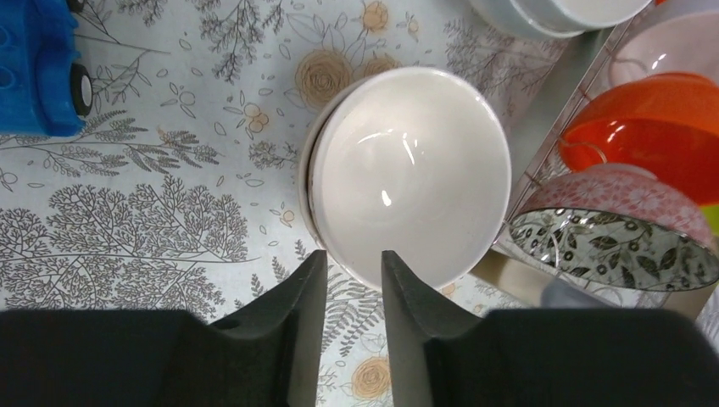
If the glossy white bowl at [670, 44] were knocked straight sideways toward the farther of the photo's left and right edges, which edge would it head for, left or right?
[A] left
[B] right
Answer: A
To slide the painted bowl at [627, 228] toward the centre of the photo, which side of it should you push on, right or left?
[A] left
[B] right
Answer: B
